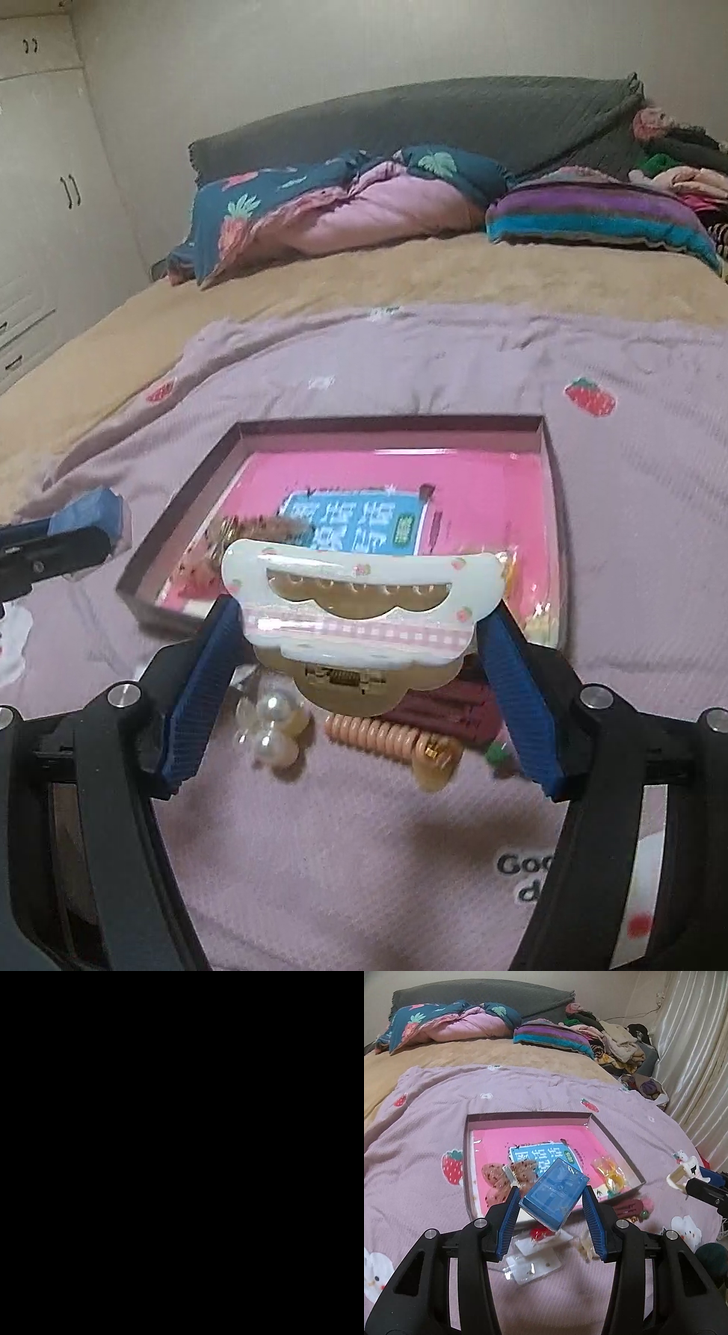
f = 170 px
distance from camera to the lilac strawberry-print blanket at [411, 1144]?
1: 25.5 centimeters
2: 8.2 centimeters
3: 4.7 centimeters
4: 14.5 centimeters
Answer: 1: 25.5 centimeters
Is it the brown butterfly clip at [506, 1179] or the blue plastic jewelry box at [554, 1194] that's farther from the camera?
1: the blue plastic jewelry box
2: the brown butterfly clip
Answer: 2: the brown butterfly clip
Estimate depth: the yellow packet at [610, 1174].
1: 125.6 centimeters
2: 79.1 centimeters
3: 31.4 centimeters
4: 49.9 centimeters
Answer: 3: 31.4 centimeters
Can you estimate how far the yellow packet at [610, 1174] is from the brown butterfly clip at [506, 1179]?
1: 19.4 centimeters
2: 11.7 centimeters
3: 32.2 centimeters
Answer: 1: 19.4 centimeters
